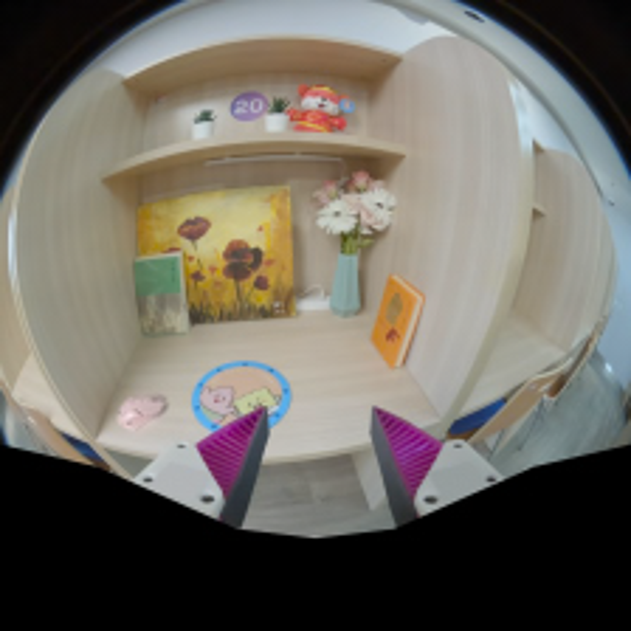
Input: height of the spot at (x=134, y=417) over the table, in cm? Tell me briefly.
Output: Its height is 2.6 cm.
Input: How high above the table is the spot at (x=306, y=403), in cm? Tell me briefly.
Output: Its height is 0.0 cm.
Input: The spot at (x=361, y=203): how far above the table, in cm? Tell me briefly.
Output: Its height is 35.9 cm.
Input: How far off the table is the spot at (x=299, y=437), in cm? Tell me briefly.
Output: It's 0.0 cm up.
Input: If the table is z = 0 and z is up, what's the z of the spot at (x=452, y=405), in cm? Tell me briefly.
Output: Its height is 5.1 cm.
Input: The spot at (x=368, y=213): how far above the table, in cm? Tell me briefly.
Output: Its height is 33.6 cm.
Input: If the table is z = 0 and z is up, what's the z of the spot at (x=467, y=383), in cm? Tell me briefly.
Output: Its height is 11.4 cm.
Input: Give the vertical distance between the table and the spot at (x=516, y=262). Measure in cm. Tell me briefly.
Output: Its height is 34.4 cm.
